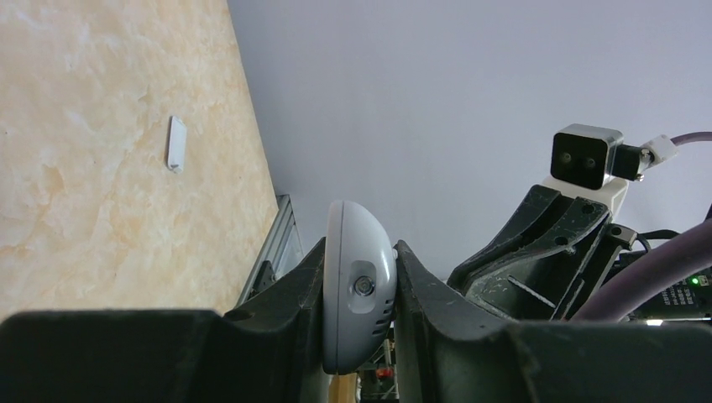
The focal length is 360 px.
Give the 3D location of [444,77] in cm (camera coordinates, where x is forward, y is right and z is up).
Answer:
(67.8, 15.5, 23.2)

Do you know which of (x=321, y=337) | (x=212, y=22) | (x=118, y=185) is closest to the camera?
(x=321, y=337)

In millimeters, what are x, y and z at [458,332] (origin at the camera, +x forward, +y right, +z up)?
(64, 17, -23)

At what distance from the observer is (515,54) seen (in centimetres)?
65.4

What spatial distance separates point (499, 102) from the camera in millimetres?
698

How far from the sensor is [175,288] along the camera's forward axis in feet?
1.247

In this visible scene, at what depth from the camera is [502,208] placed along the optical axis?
815mm

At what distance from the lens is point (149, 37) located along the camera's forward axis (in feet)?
1.212

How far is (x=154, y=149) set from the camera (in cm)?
36.6

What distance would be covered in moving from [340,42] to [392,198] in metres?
0.340

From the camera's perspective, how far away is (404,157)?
30.00 inches

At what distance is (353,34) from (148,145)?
42.9 cm

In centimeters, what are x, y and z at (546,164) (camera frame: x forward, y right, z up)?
(75.8, 38.7, 7.9)

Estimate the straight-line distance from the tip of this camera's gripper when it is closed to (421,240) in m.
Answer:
0.736

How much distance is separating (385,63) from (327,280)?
0.638 m

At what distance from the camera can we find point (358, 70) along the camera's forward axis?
67.8 cm

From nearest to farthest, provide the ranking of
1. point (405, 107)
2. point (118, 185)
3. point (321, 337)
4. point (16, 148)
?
point (321, 337) → point (16, 148) → point (118, 185) → point (405, 107)

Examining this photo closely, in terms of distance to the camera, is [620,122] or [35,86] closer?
[35,86]

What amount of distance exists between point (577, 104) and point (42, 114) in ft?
2.586

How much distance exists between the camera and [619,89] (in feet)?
2.227

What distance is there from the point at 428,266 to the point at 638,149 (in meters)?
0.683

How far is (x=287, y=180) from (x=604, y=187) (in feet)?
2.084

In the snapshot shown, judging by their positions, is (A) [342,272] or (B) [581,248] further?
(B) [581,248]

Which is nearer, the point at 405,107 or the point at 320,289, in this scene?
the point at 320,289

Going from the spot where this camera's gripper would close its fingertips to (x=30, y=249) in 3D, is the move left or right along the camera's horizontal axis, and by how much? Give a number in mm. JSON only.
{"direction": "left", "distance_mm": 214}

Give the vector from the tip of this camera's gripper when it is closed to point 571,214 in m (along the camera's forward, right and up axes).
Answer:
(0.098, 0.144, 0.010)

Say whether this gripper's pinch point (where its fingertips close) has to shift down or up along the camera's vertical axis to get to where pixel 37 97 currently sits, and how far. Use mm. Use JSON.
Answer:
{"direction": "up", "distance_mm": 90}
